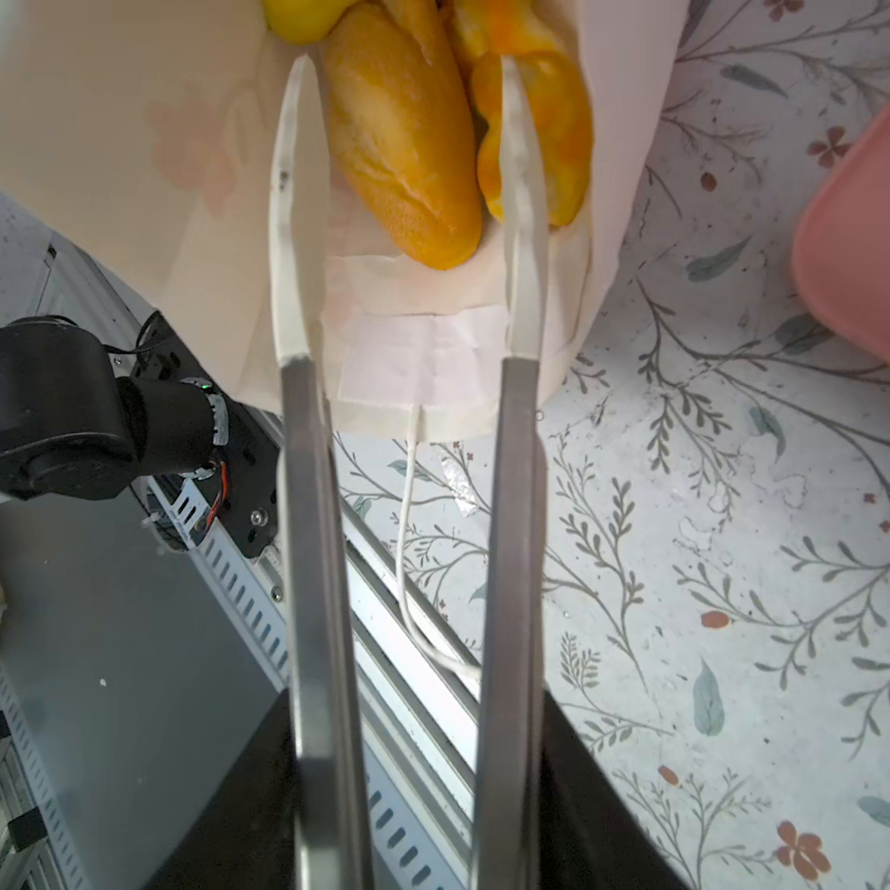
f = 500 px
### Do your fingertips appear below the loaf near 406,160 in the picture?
yes

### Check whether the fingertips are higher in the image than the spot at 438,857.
yes

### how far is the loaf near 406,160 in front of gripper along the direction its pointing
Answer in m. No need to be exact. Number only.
0.13

